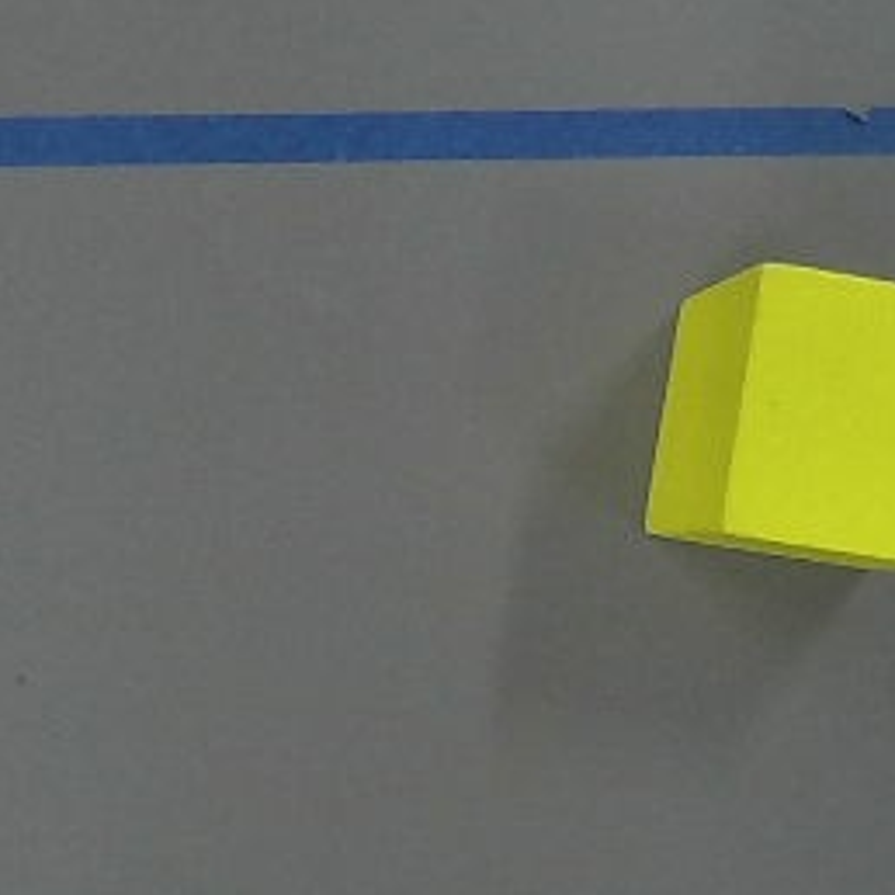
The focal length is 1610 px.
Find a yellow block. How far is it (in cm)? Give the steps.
Location: (830, 431)
Edge pixels: (813, 556), (857, 278)
Apparent size = sqrt((857 - 813)^2 + (556 - 278)^2) = 281 px
Actual size: about 5.0 cm
Distance from the camera = focal length * actual size / apparent size = 1610 * 5.0 / 281 = 28.6 cm
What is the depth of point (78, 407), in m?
0.326
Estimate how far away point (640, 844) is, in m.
0.336
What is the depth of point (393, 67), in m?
0.330
